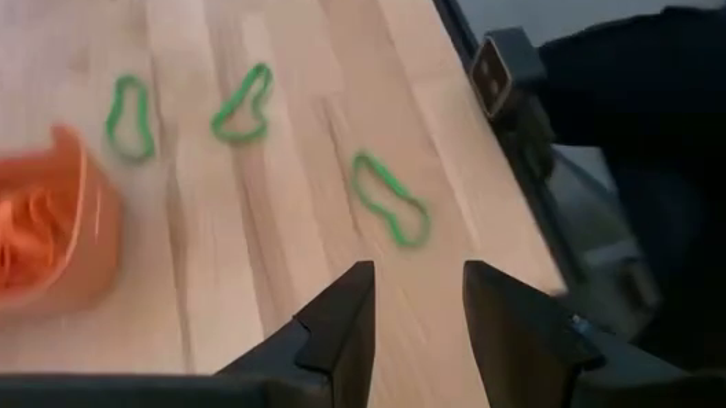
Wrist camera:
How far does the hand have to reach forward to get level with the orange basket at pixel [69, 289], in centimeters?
11 cm.

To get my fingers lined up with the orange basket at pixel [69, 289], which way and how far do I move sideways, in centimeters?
17 cm to the left.

